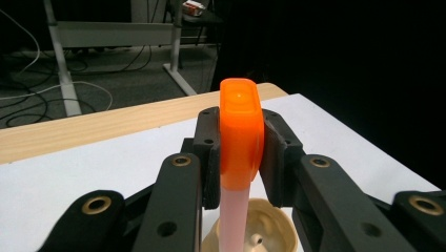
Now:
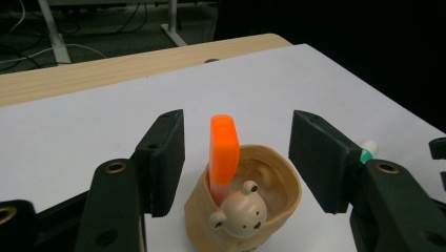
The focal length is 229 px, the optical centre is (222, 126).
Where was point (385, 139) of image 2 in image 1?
[372, 185]
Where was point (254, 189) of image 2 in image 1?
[259, 241]
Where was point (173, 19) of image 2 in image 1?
[175, 60]
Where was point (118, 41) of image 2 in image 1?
[122, 79]
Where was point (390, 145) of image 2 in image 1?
[377, 191]
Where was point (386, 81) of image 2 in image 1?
[374, 125]
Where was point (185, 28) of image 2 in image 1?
[186, 67]
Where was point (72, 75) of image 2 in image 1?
[91, 124]
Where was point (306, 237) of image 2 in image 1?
out of view
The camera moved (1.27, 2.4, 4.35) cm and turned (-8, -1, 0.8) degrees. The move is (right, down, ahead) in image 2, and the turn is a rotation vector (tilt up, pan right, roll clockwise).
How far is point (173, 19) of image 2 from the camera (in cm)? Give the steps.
Match in image 1: (175, 60)
Lens distortion: small
Without the rotation = (175, 60) rotated by (8, 1, -0.8) degrees = (176, 25)
Shift in y = 25 - 19 = 6 px, too small to triangulate
Estimated depth ≈ 160.9 cm
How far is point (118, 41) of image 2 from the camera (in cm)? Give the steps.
Match in image 1: (122, 79)
Lens distortion: small
Without the rotation = (122, 79) rotated by (8, 1, -0.8) degrees = (122, 46)
Shift in y = 46 - 41 = 5 px, too small to triangulate
Estimated depth ≈ 153.7 cm
